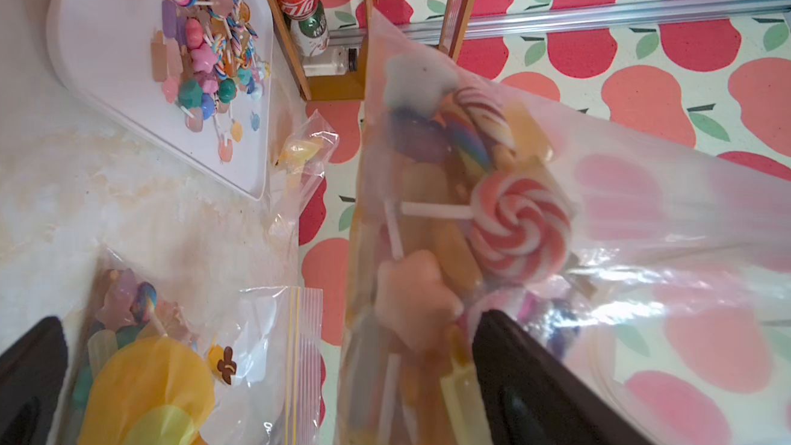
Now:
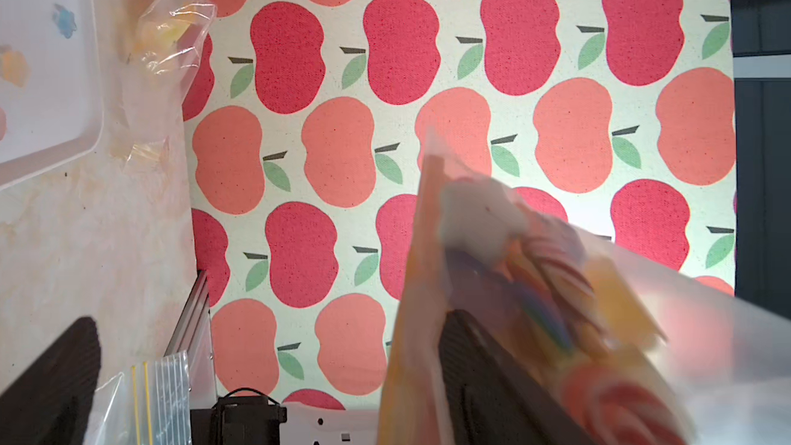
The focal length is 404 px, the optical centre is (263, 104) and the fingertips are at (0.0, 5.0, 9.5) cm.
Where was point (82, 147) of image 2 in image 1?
[252, 196]
